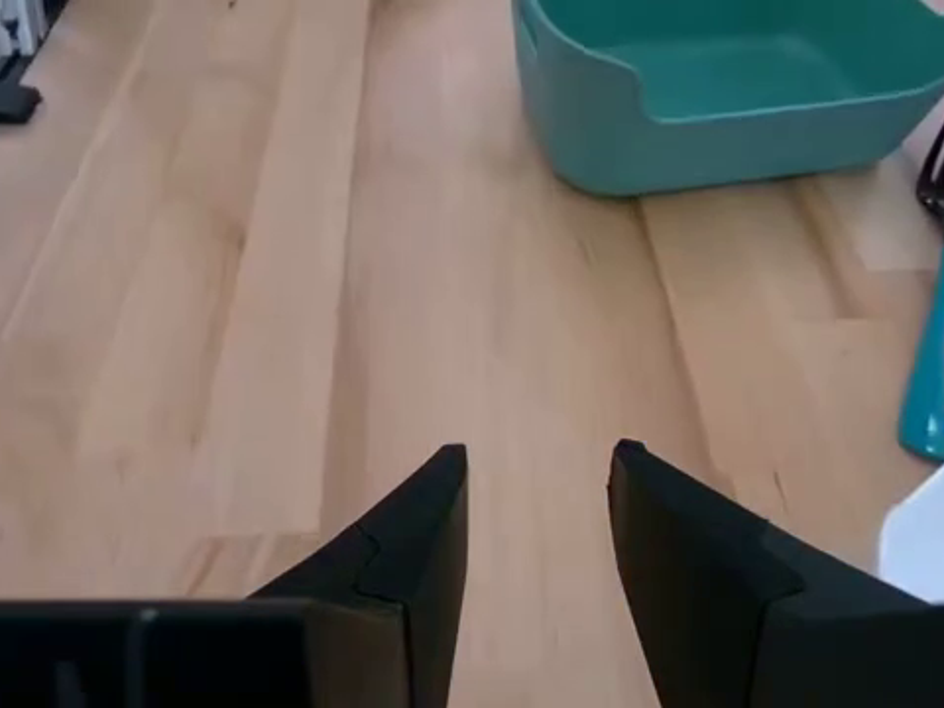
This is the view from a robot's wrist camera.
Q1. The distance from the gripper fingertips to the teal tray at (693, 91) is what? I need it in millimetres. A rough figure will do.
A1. about 310 mm

